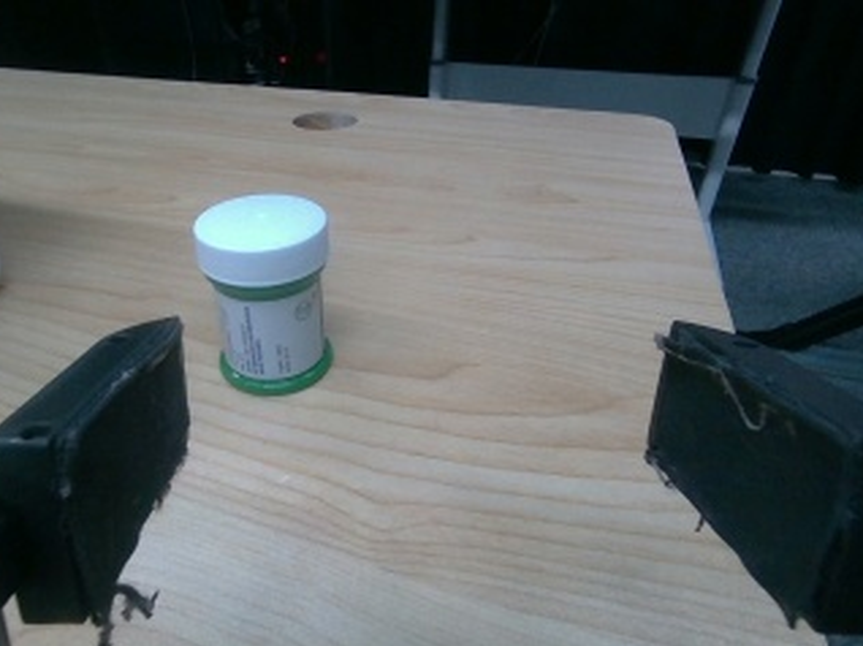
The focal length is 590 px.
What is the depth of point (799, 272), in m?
1.325
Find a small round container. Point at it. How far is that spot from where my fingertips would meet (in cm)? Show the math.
Where the fingertips would meet: at (406, 359), depth ≈ 11.2 cm
Small round container: at (261, 232), depth ≈ 17.2 cm
Ahead = object depth − fingertip depth = 17.2 − 11.2 = 6.0 cm
Right of the fingertips ≈ -3.7 cm
Down from the fingertips ≈ -3.4 cm
Distance = √(ahead² + right² + down²) = √(6.0² + (-3.7)² + (-3.4)²) = 7.8 cm
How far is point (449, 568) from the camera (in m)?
0.142
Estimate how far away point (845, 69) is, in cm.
148.1
